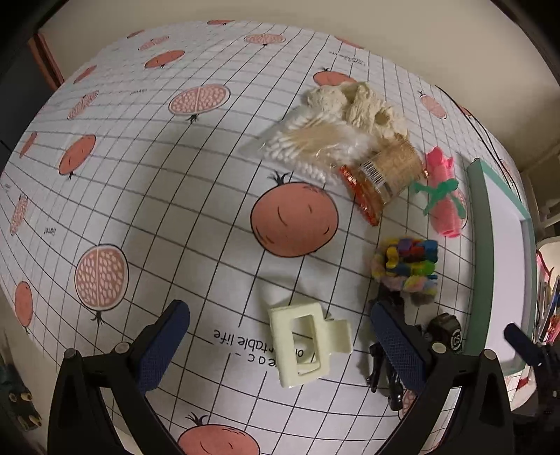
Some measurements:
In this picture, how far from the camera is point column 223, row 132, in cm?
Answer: 18.4 centimetres
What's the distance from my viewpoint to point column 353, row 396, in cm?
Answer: 13.3 centimetres
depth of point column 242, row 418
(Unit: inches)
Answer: 4.8 inches
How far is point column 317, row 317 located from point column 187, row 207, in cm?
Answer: 12.8 centimetres
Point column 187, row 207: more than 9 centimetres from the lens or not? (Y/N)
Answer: Y
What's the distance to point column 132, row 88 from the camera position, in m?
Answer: 0.199 metres
